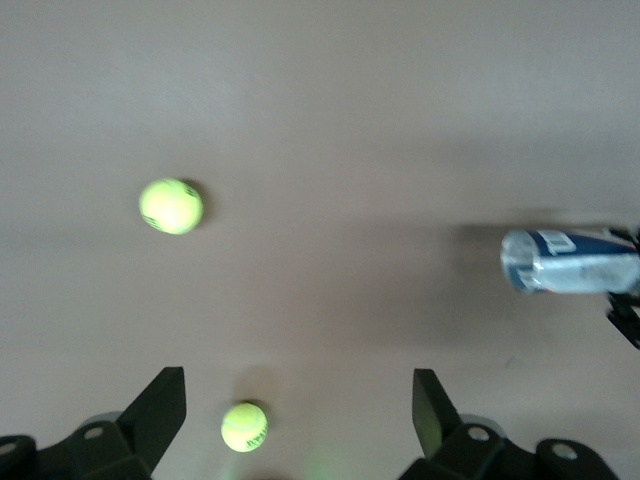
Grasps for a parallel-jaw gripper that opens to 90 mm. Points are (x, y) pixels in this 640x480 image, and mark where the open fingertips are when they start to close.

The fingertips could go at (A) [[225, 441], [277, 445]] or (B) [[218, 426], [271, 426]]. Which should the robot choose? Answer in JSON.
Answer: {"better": "B", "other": "slips"}

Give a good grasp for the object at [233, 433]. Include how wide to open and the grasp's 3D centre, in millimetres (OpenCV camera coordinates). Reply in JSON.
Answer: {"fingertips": [[218, 424], [271, 427]], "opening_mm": 82, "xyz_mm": [-121, 281, 597]}

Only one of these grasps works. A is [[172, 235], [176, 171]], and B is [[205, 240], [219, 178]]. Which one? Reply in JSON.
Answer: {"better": "A", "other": "misses"}

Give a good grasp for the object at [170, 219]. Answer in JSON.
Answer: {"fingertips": [[154, 174], [196, 233]]}

